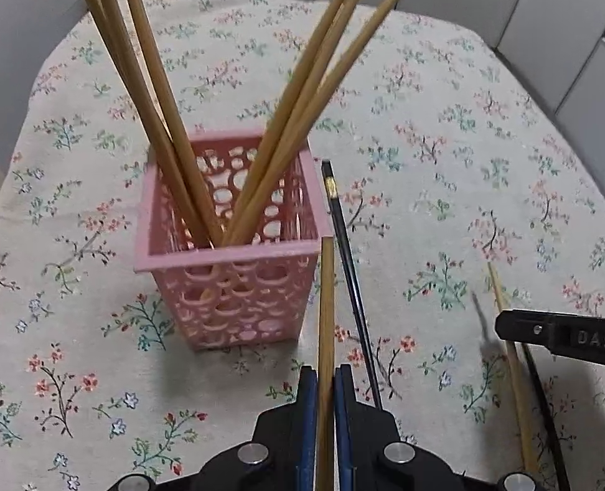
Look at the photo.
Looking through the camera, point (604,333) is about 11 cm away.
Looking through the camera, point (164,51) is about 39 cm away.
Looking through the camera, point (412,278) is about 26 cm away.
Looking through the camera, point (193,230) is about 19 cm away.
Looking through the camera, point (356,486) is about 7 cm away.
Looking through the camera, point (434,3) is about 95 cm away.
